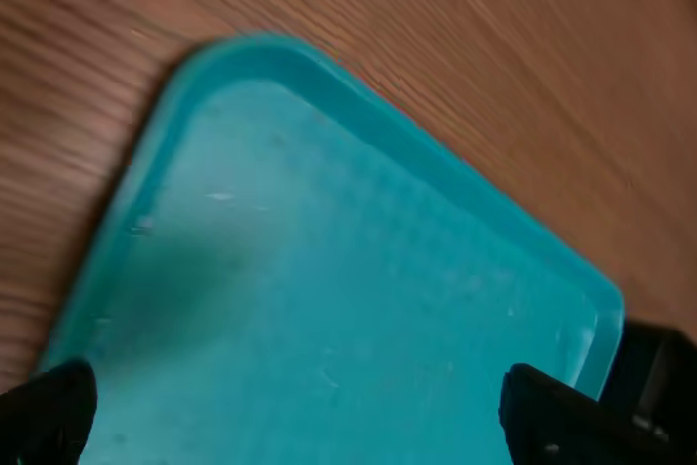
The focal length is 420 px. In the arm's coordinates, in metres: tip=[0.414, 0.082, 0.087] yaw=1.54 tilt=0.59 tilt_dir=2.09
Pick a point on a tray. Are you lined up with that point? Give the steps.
Tray: pixel (336, 284)
Going straight down, the gripper lands at: (187, 281)
Offset right in the image: about 0.075 m
Offset up in the image: about -0.011 m
Image right, in the arm's axes = (cos(yaw), sin(yaw)) = (cos(1.54), sin(1.54)) = (0.031, 1.000)
Image up, in the arm's axes = (-sin(yaw), cos(yaw)) = (-1.000, 0.031)
Move = offset right * image right + offset up * image up = 0.075 * (0.031, 1.000) + (-0.011) * (-1.000, 0.031) = (0.013, 0.075) m
Target = tip + move = (0.414, 0.082) + (0.013, 0.075) = (0.427, 0.157) m
Length of the move = sqrt(0.013^2 + 0.075^2) = 0.076 m
Lined up (within 0.02 m)? 0.076 >= 0.02, so no
